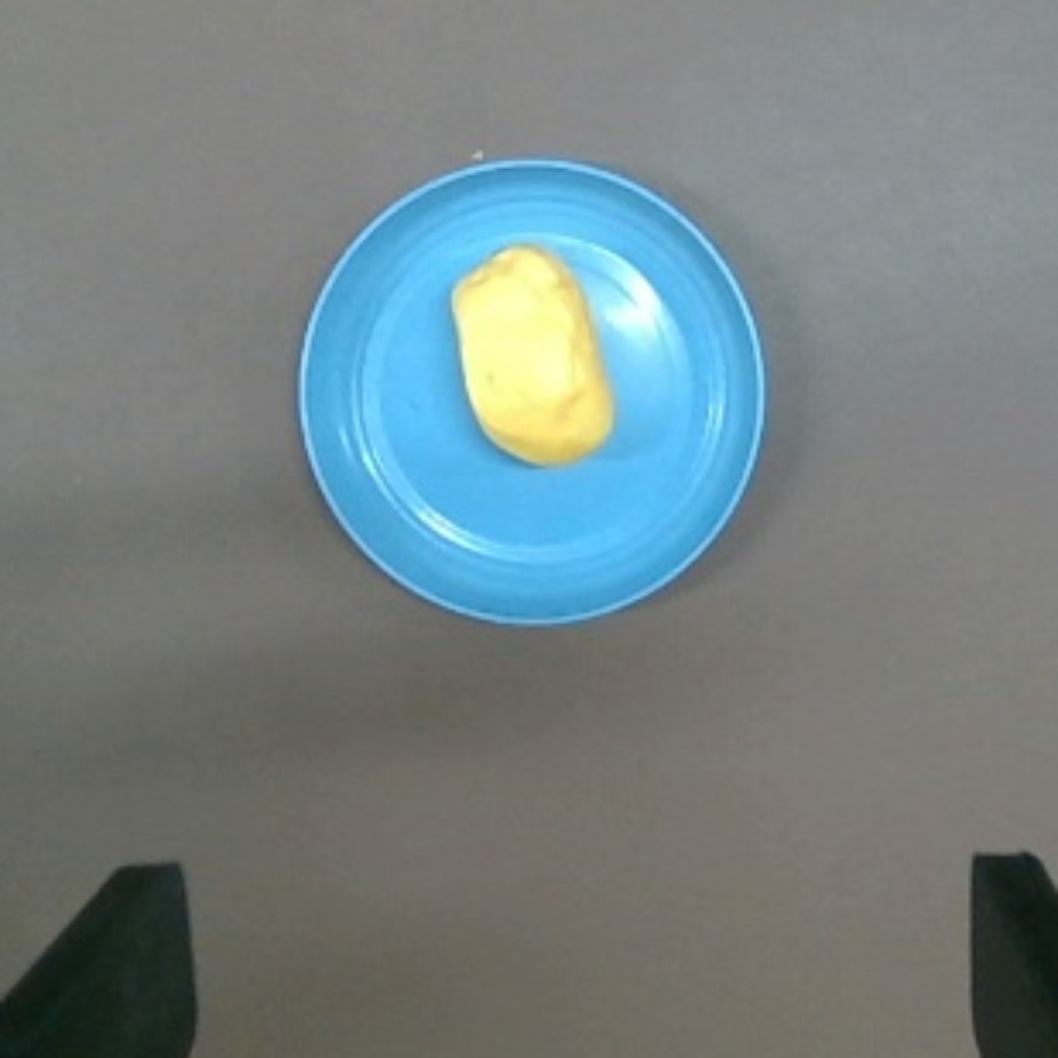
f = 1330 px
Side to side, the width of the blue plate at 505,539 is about eight inches.
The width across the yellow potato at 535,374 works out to two inches.
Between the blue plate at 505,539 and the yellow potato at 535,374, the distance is three inches.
